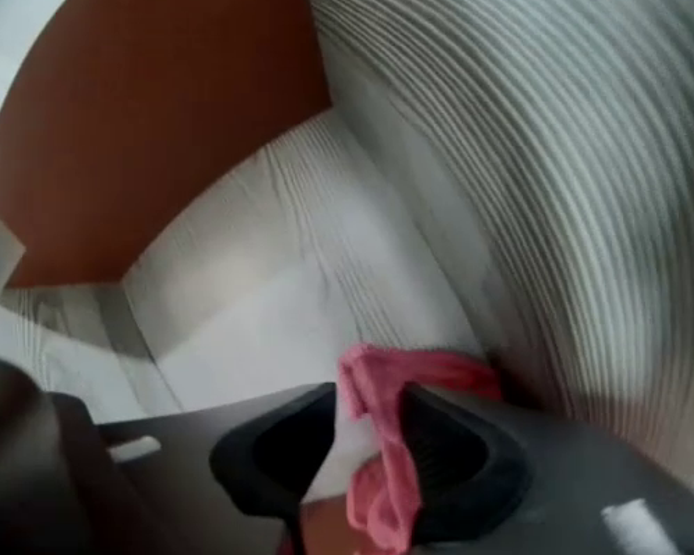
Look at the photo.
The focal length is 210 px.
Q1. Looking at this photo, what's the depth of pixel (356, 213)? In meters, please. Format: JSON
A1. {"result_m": 0.126}

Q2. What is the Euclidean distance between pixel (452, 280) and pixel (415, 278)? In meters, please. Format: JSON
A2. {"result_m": 0.023}

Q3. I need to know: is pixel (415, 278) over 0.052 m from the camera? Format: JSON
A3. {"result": true}

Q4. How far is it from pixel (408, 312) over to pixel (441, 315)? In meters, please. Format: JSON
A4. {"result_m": 0.022}

